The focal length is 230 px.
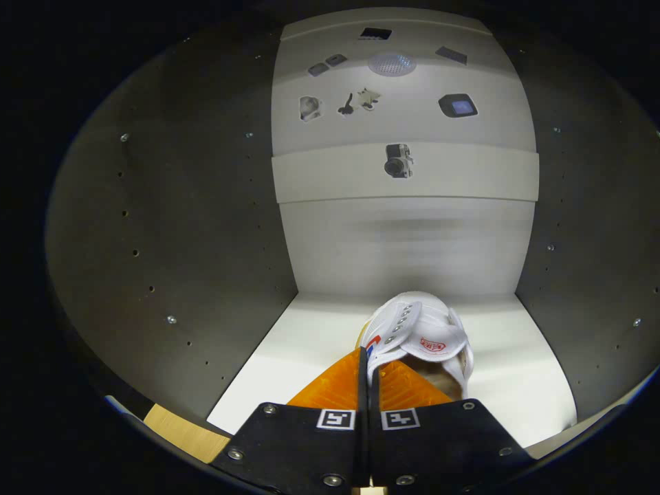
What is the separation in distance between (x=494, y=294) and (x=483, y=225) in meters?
0.12

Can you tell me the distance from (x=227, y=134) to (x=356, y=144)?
14.7 cm

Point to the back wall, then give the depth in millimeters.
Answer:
(404,248), 269 millimeters

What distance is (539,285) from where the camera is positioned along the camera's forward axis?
174mm

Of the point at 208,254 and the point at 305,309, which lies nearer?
the point at 208,254

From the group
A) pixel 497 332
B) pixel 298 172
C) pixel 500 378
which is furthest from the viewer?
pixel 298 172

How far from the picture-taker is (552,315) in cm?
13.5

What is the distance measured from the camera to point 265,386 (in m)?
0.17

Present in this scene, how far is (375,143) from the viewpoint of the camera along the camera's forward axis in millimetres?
231

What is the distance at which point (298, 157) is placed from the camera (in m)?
0.26

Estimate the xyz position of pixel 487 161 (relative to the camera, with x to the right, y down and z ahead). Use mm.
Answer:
(175, -119, 195)

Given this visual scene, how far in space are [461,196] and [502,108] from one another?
15.3cm

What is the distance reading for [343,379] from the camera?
3.90 inches

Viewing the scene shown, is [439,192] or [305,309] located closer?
[439,192]

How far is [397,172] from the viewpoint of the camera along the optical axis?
23.7cm

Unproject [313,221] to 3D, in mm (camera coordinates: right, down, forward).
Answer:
(-23, -38, 292)

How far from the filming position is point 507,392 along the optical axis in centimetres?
10.8

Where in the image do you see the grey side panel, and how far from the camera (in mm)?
(198,227), 175 mm

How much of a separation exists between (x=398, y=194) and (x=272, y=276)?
0.19 m

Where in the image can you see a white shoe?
(423, 333)

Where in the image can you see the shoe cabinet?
[172,233]

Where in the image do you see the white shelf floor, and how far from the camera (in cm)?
(294, 358), 21.2 cm
